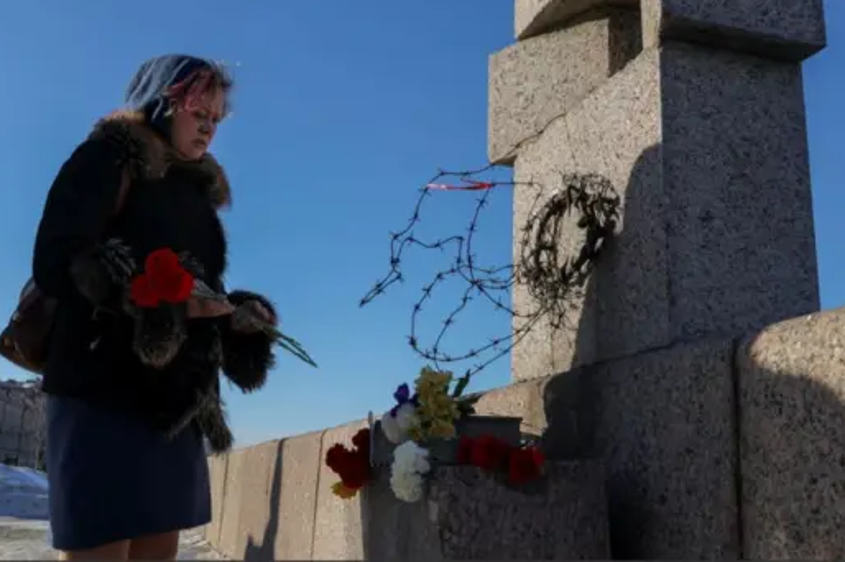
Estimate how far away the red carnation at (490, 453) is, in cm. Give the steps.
Opposite edges: (470, 453), (509, 453)
True span ≈ 10.2 cm
Apparent span = 509 - 470 = 39 px
Focal length ≈ 980 px
Depth = focal length * true span / apparent span = 980 * 10.2 / 39 = 256.3 cm
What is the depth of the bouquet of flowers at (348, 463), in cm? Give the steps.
Opposite edges: (353, 435), (353, 496)
True span ≈ 18.9 cm
Apparent span = 496 - 435 = 61 px
Depth = focal length * true span / apparent span = 980 * 18.9 / 61 = 303.6 cm
